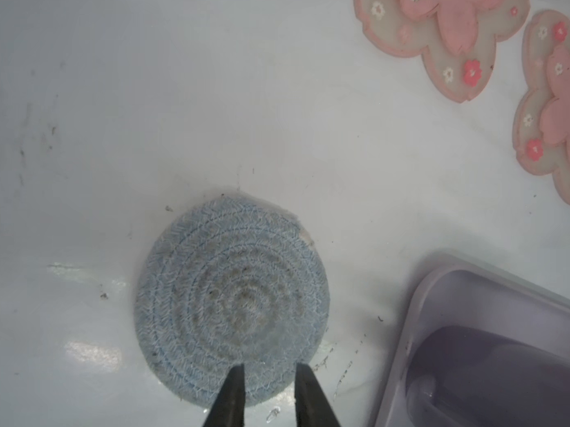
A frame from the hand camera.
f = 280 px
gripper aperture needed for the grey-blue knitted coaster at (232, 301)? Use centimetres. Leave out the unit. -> 10.8
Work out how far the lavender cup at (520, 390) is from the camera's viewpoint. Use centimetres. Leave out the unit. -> 13.7
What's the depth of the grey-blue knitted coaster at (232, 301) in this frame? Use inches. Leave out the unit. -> 6.0
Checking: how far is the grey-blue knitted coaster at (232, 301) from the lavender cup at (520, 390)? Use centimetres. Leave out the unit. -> 15.2
